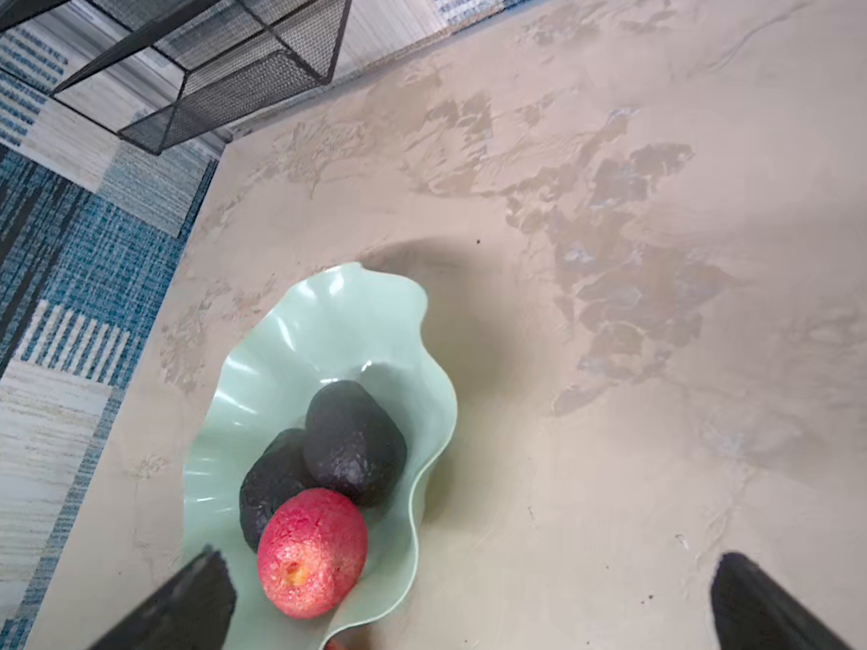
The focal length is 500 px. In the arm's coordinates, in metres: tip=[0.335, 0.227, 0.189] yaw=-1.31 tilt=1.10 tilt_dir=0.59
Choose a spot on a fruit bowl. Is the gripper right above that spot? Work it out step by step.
Fruit bowl: pixel (339, 327)
Where the gripper would land: (679, 602)
Offset right in the picture ≈ -0.196 m
Offset up in the picture ≈ 0.169 m
Picture right, in the arm's axes = (cos(yaw), sin(yaw)) = (cos(-1.31), sin(-1.31)) = (0.258, -0.966)
Picture up, in the arm's axes = (-sin(yaw), cos(yaw)) = (0.966, 0.258)
Move = offset right × picture right + offset up × picture up = -0.196 × (0.258, -0.966) + 0.169 × (0.966, 0.258) = (0.113, 0.233) m
New position = tip + move = (0.335, 0.227) + (0.113, 0.233) = (0.448, 0.460) m
Distance to move = √(0.113² + 0.233²) = 0.259 m
Lined up (within 0.02 m)? 0.259 ≥ 0.02, so no
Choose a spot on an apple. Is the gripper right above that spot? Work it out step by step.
Apple: pixel (314, 536)
Where the gripper would land: (679, 602)
Offset right in the picture ≈ -0.155 m
Offset up in the picture ≈ 0.030 m
Picture right, in the arm's axes = (cos(yaw), sin(yaw)) = (cos(-1.31), sin(-1.31)) = (0.258, -0.966)
Picture up, in the arm's axes = (-sin(yaw), cos(yaw)) = (0.966, 0.258)
Move = offset right × picture right + offset up × picture up = -0.155 × (0.258, -0.966) + 0.030 × (0.966, 0.258) = (-0.011, 0.157) m
New position = tip + move = (0.335, 0.227) + (-0.011, 0.157) = (0.324, 0.384) m
Distance to move = √((-0.011)² + 0.157²) = 0.157 m
Lined up (within 0.02 m)? 0.157 ≥ 0.02, so no
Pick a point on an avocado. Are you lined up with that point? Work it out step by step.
Avocado: pixel (354, 444)
Where the gripper would land: (679, 602)
Offset right in the picture ≈ -0.156 m
Offset up in the picture ≈ 0.079 m
Picture right, in the arm's axes = (cos(yaw), sin(yaw)) = (cos(-1.31), sin(-1.31)) = (0.258, -0.966)
Picture up, in the arm's axes = (-sin(yaw), cos(yaw)) = (0.966, 0.258)
Move = offset right × picture right + offset up × picture up = -0.156 × (0.258, -0.966) + 0.079 × (0.966, 0.258) = (0.036, 0.171) m
New position = tip + move = (0.335, 0.227) + (0.036, 0.171) = (0.371, 0.398) m
Distance to move = √(0.036² + 0.171²) = 0.175 m
Lined up (within 0.02 m)? 0.175 ≥ 0.02, so no
